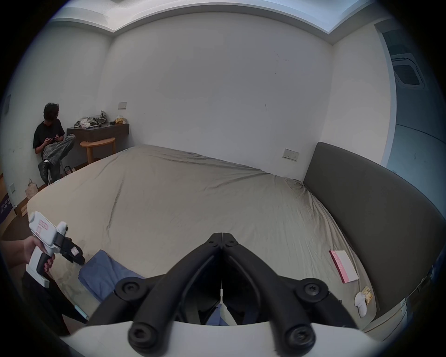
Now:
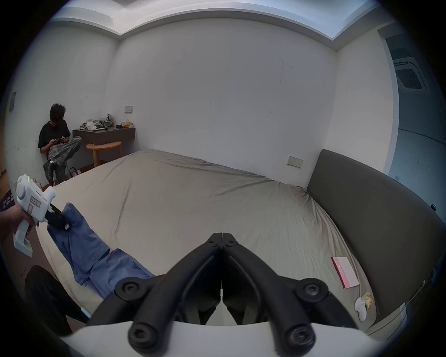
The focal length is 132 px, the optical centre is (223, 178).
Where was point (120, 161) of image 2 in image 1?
[114, 157]
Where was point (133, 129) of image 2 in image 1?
[127, 125]
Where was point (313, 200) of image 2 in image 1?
[310, 193]
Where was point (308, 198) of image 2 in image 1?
[304, 191]
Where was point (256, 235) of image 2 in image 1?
[251, 229]
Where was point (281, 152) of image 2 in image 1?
[277, 145]
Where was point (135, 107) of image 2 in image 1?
[129, 102]
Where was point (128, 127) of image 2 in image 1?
[122, 123]
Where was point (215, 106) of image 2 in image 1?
[209, 99]
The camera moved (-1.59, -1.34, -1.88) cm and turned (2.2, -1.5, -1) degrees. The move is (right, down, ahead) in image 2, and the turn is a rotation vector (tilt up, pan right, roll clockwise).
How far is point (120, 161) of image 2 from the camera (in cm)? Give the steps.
In image 1: (114, 157)
Lens distortion: too large to triangulate
Depth by eye ≈ 98.7 cm
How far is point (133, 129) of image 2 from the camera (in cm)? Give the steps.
In image 1: (127, 125)
Lens distortion: too large to triangulate
Depth by eye ≈ 140.4 cm
